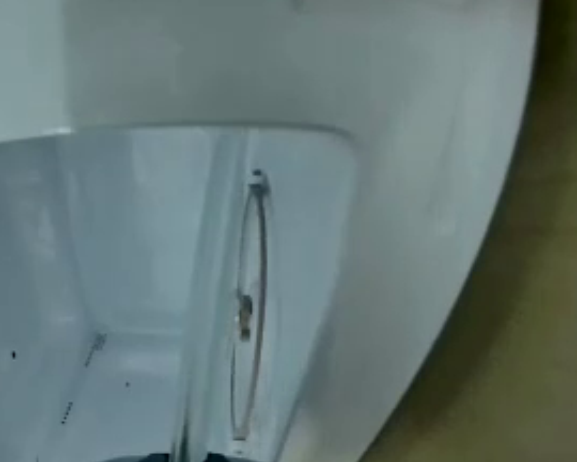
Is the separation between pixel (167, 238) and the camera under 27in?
yes
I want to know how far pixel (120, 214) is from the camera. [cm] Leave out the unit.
32.3
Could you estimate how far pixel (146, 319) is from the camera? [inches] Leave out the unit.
14.0
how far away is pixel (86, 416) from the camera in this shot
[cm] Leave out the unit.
24.2
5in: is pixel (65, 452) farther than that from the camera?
yes
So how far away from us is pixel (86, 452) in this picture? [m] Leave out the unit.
0.210
